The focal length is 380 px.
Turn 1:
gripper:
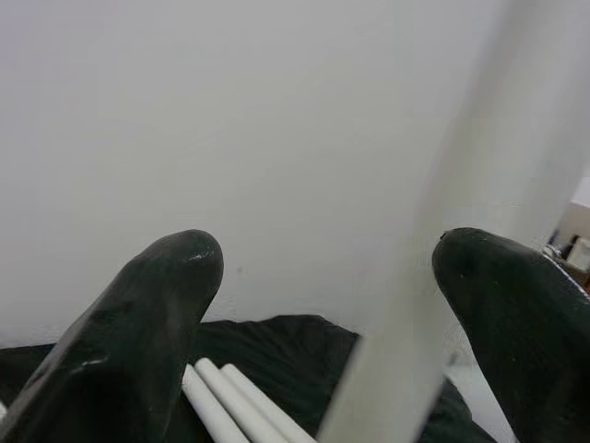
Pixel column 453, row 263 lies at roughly nine centimetres from the camera.
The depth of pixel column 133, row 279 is seven centimetres.
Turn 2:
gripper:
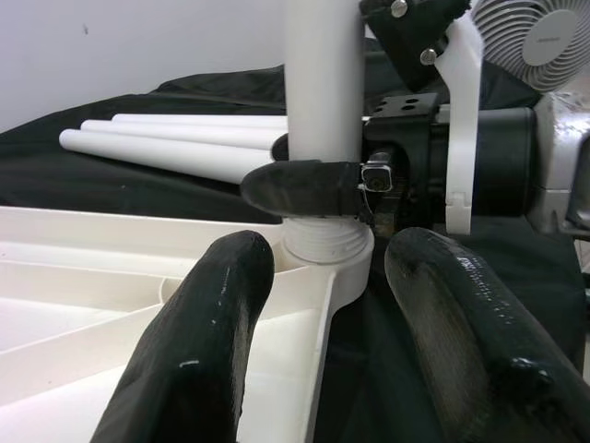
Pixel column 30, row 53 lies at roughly forty-nine centimetres from the camera.
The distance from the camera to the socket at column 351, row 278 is twenty centimetres.
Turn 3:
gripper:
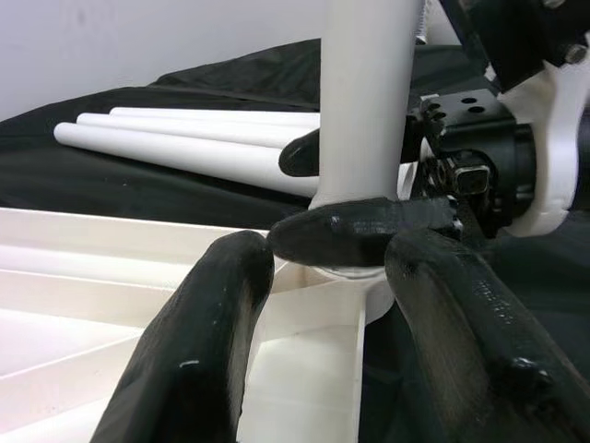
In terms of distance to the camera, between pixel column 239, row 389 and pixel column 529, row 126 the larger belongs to pixel column 529, row 126.
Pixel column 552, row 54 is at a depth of eleven centimetres.
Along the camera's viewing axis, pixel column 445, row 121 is fourteen centimetres out.
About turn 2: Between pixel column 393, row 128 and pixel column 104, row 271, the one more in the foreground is pixel column 393, row 128.
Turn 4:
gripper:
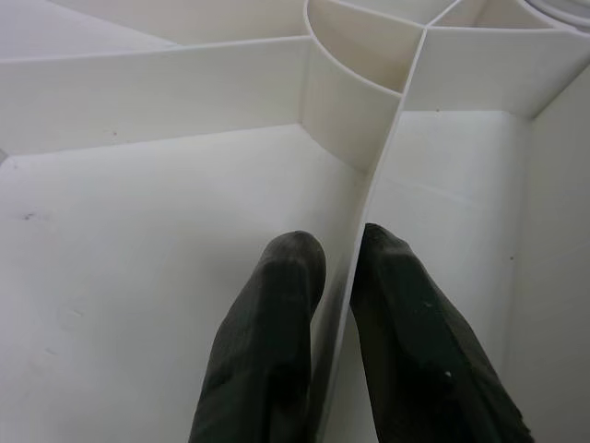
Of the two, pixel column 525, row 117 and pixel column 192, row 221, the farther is pixel column 525, row 117.
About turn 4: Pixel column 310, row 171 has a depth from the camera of fourteen centimetres.
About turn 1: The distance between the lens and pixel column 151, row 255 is eight centimetres.
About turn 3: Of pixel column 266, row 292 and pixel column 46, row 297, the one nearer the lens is pixel column 266, row 292.
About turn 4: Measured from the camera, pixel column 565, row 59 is thirteen centimetres away.
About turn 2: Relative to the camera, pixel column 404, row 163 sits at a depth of fifteen centimetres.
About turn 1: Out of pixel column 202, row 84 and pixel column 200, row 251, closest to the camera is pixel column 200, row 251.
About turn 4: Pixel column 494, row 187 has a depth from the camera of fourteen centimetres.
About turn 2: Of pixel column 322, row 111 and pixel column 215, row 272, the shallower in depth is pixel column 215, row 272.
